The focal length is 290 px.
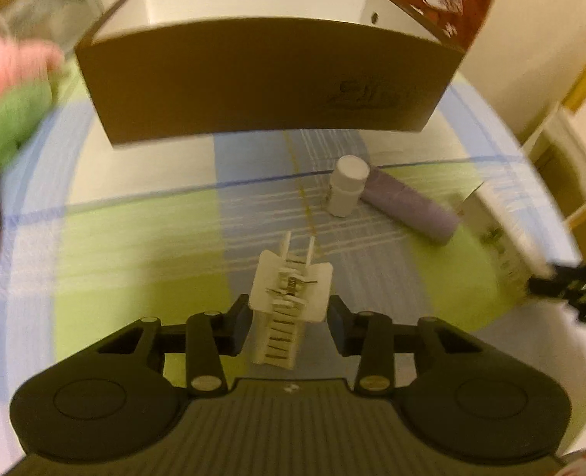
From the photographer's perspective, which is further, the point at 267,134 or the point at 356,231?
the point at 267,134

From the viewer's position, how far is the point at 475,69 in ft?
2.211

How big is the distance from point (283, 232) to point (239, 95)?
12.1 cm

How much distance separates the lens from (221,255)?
0.213 meters

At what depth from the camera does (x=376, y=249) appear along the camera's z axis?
0.761ft

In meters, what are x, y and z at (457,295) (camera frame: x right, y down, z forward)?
(0.145, 0.051, 0.222)

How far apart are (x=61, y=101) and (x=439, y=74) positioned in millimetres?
457

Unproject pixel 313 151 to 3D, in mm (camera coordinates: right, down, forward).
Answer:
(20, -84, 269)

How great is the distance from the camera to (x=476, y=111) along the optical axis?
0.361 m

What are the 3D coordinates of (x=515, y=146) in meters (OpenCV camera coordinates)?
(0.361, -0.145, 0.345)

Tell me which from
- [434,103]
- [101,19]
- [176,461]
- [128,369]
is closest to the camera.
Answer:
[176,461]

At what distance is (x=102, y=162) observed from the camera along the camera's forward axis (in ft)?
0.766

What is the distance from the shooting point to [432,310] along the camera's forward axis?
0.700 feet

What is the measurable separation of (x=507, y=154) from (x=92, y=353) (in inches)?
19.19

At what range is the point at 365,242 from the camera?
0.234 meters

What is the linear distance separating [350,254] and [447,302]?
0.320 ft

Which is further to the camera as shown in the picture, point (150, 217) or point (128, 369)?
point (150, 217)

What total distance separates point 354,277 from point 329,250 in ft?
0.096

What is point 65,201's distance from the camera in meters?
0.211

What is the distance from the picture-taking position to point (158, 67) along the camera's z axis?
0.171 meters

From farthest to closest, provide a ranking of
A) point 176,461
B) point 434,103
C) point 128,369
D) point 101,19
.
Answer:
point 434,103 > point 101,19 > point 128,369 > point 176,461

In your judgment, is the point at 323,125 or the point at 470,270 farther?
the point at 323,125

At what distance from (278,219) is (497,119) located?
425 mm
